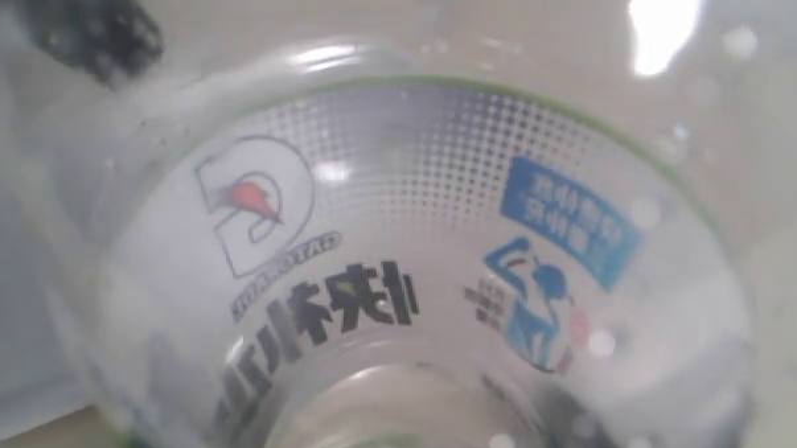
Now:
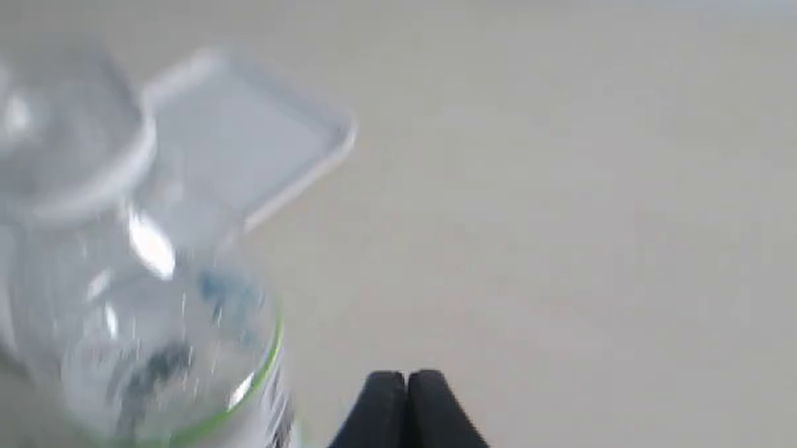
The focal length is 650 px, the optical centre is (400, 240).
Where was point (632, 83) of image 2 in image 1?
out of view
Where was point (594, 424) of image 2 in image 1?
out of view
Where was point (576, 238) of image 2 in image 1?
out of view
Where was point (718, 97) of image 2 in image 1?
out of view
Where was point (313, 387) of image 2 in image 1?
out of view
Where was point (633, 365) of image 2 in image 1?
out of view
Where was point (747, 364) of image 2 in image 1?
out of view
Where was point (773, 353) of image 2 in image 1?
out of view
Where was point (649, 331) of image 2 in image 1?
out of view
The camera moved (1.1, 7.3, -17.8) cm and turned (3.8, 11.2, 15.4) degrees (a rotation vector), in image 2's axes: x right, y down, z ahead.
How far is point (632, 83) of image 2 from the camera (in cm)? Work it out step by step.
Match in image 1: out of view, so can't triangulate
Depth ≈ 50.6 cm
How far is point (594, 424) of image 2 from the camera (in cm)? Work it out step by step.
Match in image 1: out of view, so can't triangulate
Depth ≈ 33.2 cm
